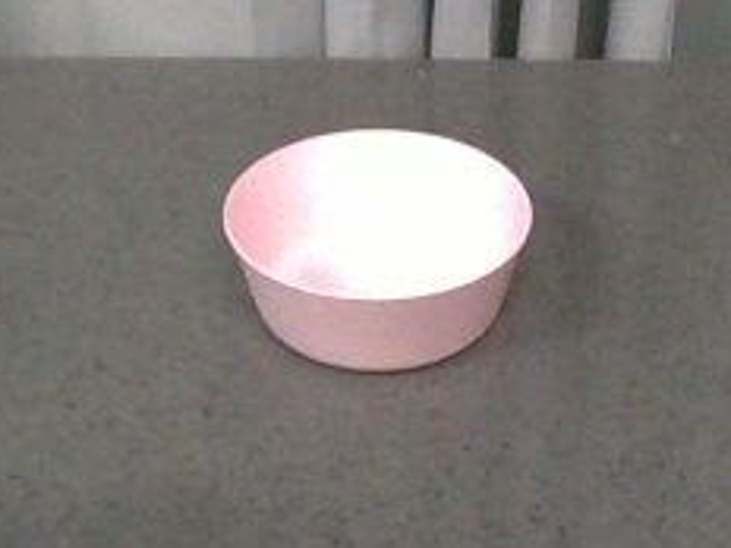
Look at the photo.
- What width must the gripper clear to close on the pink bowl at [373, 237]? (Unit: m) Return JSON.
- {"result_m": 0.112}
- Give me the depth of the pink bowl at [373, 237]. (Unit: m) Return JSON.
- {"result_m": 0.541}
